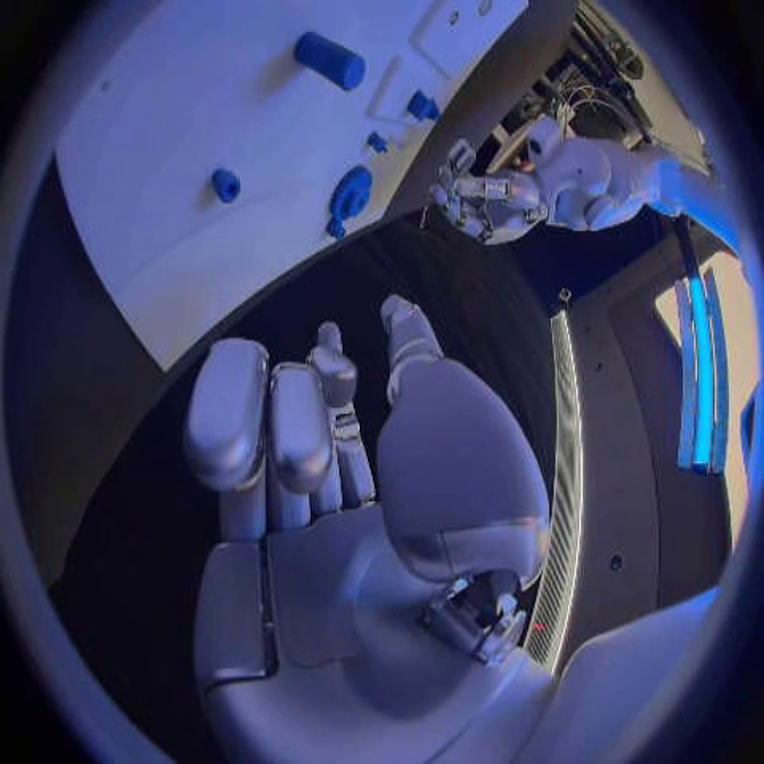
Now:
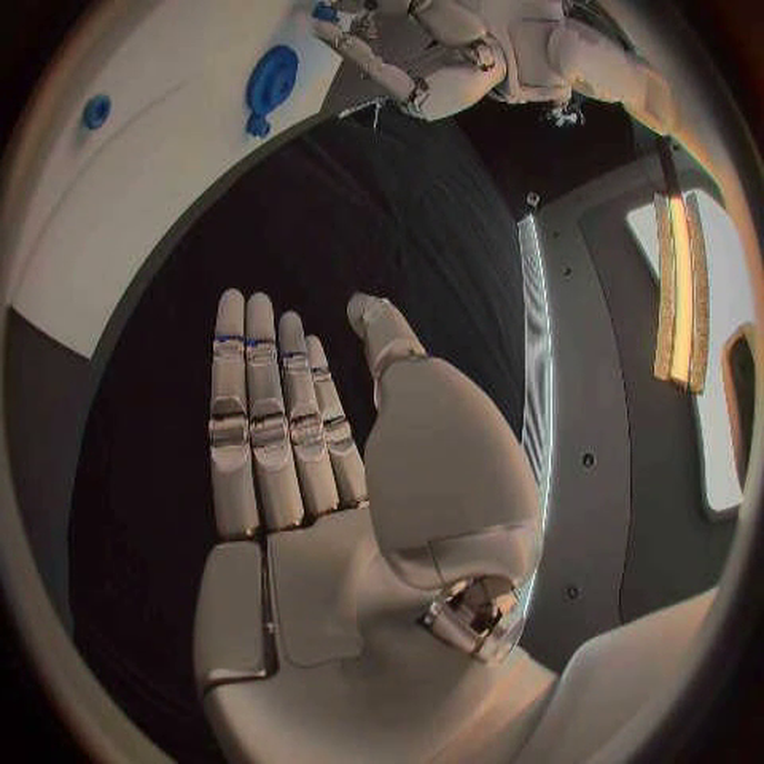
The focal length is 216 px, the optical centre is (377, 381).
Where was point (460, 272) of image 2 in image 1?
[493, 370]
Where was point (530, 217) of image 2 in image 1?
[562, 312]
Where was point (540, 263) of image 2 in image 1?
[572, 358]
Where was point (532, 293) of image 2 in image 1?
[563, 389]
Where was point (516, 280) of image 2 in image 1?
[548, 378]
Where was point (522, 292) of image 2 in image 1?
[554, 388]
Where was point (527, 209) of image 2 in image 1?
[559, 305]
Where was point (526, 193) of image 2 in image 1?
[558, 289]
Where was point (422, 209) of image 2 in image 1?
[460, 306]
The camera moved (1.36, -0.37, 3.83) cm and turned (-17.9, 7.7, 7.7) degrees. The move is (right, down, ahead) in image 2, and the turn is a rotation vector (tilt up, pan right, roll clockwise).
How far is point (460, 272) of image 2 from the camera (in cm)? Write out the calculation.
Match in image 1: (493, 370)
Lens distortion: too large to triangulate
Depth by eye ≈ 112.6 cm
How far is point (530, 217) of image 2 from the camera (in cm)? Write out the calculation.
Match in image 1: (562, 312)
Lens distortion: too large to triangulate
Depth by eye ≈ 211.9 cm
